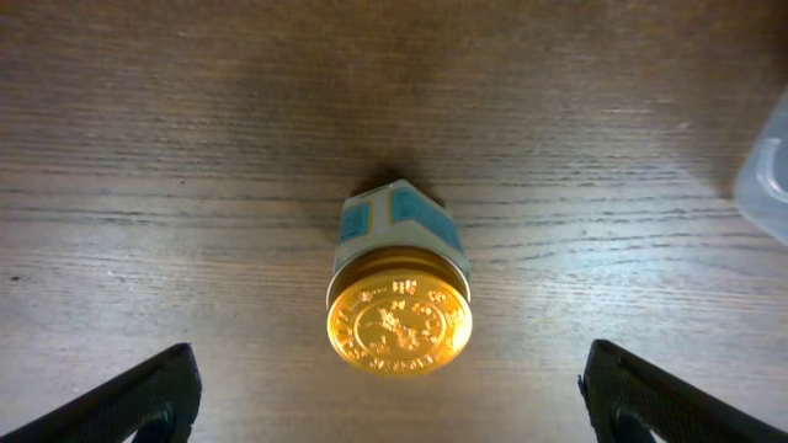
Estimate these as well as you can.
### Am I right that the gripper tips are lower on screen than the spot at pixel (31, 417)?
no

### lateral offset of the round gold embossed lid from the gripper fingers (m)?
right by 0.002 m

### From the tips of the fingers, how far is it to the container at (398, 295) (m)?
0.016 m

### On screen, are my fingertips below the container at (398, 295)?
yes

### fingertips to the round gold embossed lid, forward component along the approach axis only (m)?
0.011 m

